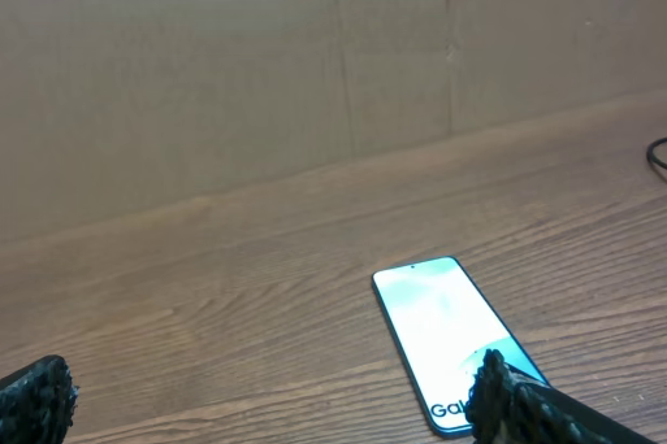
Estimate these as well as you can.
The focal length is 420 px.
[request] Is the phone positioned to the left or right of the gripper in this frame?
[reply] Right
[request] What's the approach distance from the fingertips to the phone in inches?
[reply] ~6.9 in
